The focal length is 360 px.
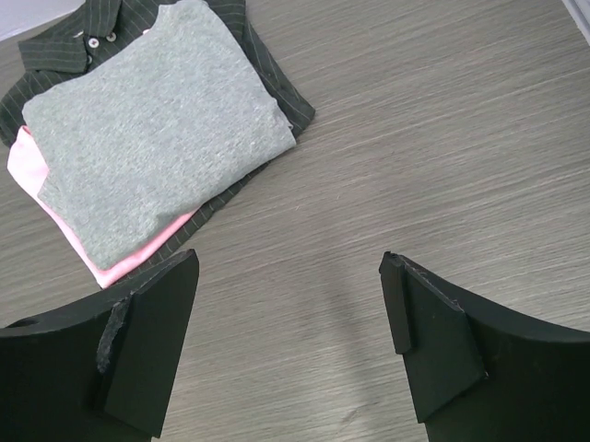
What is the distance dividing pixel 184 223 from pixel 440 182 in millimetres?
239

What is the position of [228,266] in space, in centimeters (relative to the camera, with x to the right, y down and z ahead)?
(-6.5, 4.4, 34.2)

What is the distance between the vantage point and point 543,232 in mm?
292

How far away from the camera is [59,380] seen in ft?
0.215

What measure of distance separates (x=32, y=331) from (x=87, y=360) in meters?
0.013

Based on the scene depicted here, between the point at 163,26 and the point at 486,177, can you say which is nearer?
the point at 486,177

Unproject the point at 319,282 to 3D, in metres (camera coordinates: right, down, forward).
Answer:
(0.020, 0.055, 0.320)

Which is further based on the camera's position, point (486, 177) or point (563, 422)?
point (486, 177)

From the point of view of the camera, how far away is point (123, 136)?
34.6 centimetres

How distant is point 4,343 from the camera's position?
5.4 cm

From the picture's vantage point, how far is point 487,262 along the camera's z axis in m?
0.295

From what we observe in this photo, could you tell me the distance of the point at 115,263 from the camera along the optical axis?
32.7 centimetres

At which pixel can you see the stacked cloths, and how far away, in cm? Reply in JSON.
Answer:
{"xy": [147, 138], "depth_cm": 34.0}

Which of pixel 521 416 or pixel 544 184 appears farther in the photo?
pixel 544 184

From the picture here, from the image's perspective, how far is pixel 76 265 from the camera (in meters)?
0.379

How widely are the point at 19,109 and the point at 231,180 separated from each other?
0.287 m

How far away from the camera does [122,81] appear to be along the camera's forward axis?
1.193ft

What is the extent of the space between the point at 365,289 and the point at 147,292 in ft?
0.767
